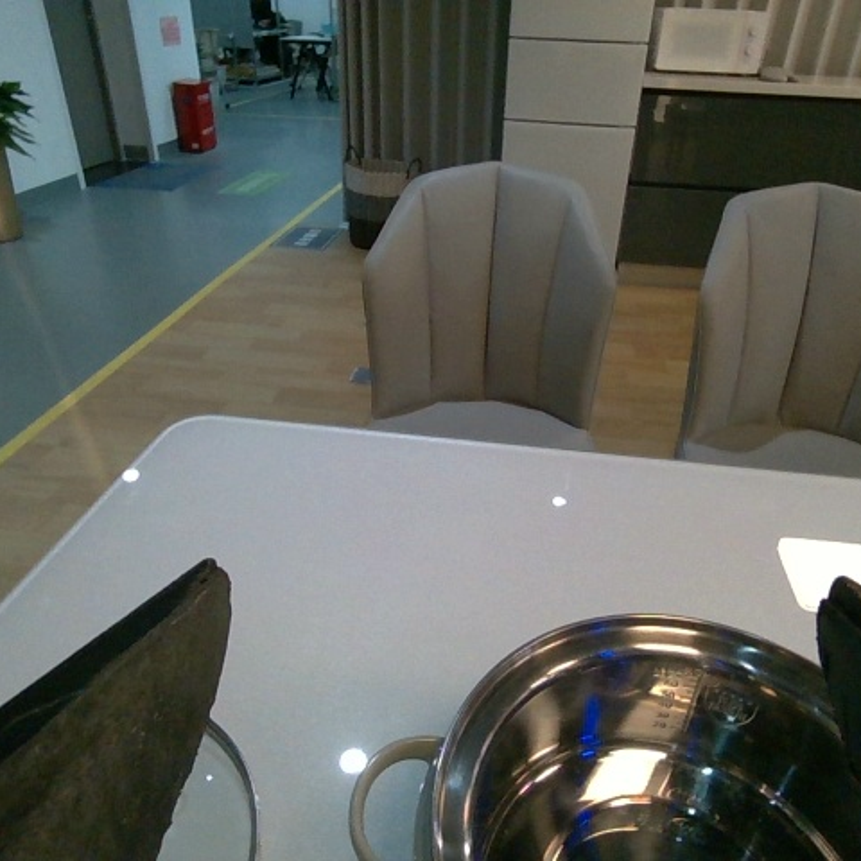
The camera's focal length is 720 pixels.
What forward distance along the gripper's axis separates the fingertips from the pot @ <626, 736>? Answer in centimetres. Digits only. 18.0
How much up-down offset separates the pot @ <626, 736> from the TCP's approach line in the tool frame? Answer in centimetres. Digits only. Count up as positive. -26.8
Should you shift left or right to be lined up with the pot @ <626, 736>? right
